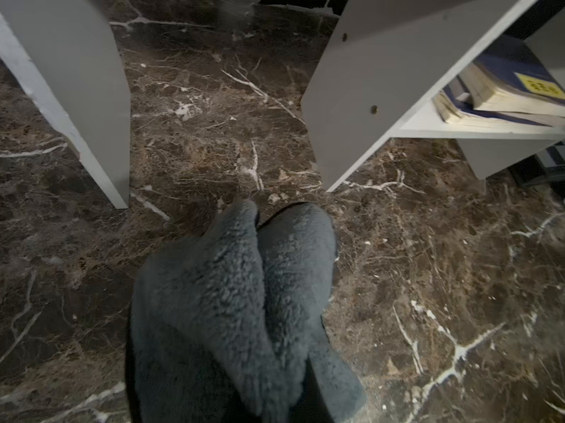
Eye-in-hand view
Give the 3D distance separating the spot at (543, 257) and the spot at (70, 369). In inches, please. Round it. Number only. 26
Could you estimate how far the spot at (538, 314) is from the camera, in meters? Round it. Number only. 0.37
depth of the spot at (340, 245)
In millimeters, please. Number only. 309
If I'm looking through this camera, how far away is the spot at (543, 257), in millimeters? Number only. 425
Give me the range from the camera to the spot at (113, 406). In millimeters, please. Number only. 192
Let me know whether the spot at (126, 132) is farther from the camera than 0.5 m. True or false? false
